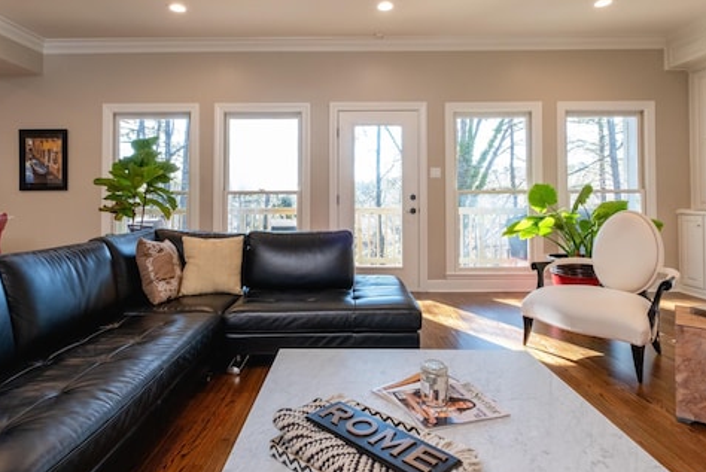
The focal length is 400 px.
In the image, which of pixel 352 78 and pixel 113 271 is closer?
pixel 113 271

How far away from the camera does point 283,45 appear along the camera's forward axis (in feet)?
14.4

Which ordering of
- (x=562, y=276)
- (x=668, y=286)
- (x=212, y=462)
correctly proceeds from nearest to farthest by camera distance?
(x=212, y=462) < (x=668, y=286) < (x=562, y=276)

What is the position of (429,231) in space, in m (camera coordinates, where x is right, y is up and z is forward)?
(0.88, 0.06, 4.52)

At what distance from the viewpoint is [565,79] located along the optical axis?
433 centimetres

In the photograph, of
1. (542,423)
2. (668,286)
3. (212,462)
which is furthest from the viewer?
(668,286)

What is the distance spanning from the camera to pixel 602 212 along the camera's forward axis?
11.8ft

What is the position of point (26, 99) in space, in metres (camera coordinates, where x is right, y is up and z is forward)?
(-3.64, 1.55, 4.54)

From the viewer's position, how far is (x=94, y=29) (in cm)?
415

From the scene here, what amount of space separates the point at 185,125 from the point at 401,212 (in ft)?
8.78

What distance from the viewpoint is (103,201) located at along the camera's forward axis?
4662mm

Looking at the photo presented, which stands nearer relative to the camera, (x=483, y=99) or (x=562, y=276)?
(x=562, y=276)

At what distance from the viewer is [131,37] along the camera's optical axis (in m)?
4.36

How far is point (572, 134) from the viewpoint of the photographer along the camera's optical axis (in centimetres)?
444

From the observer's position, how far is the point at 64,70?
4515 millimetres

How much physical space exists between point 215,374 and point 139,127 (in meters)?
3.39

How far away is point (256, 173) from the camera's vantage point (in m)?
4.64

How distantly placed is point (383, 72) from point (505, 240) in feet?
7.81

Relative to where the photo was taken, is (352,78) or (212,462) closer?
(212,462)

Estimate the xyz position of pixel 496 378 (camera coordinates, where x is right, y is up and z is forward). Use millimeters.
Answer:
(530, -517, 1486)

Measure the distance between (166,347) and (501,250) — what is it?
3773 millimetres

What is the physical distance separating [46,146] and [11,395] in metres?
4.21

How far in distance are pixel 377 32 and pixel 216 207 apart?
2.62 meters
